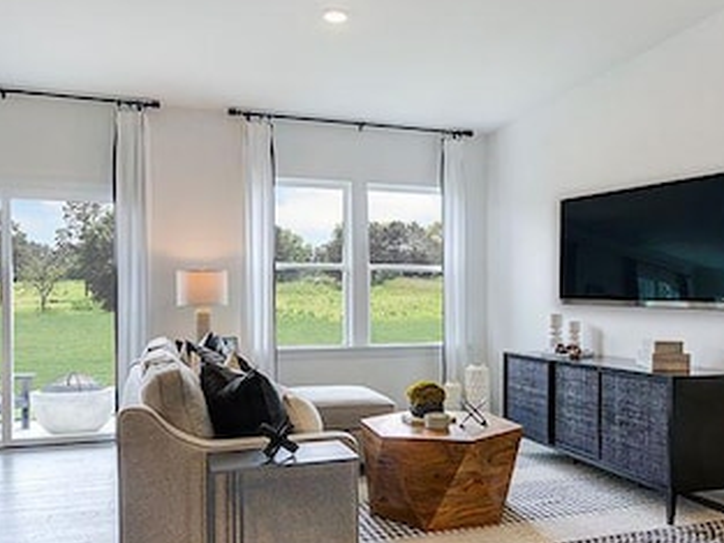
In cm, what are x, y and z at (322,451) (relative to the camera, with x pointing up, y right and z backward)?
(-66, -13, -267)

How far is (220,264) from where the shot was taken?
6429 millimetres

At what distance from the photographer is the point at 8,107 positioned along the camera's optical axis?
610cm

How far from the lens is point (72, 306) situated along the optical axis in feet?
20.5

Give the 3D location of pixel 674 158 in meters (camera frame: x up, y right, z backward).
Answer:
(0.70, 1.94, -4.35)

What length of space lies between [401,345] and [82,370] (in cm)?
268

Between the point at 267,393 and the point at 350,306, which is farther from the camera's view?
the point at 350,306

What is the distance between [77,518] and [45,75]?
10.5 feet

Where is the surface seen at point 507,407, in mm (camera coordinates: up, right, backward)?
(-1027, 1104, -5316)

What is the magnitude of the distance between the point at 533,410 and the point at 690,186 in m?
1.83

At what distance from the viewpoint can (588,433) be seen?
4.25 metres

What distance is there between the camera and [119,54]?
5.10 meters

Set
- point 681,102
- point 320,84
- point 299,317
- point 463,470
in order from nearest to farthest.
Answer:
point 463,470 → point 681,102 → point 320,84 → point 299,317

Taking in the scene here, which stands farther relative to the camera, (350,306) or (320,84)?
(350,306)

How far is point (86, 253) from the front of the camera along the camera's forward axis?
20.7ft

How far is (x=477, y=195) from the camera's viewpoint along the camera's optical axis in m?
7.00

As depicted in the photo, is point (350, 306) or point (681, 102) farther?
point (350, 306)

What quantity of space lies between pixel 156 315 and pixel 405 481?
10.9 feet

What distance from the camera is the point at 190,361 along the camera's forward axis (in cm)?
512

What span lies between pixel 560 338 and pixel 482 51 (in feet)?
7.02

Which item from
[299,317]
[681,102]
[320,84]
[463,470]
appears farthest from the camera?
[299,317]

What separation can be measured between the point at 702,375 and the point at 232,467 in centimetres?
246

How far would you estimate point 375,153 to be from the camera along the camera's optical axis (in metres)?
6.82
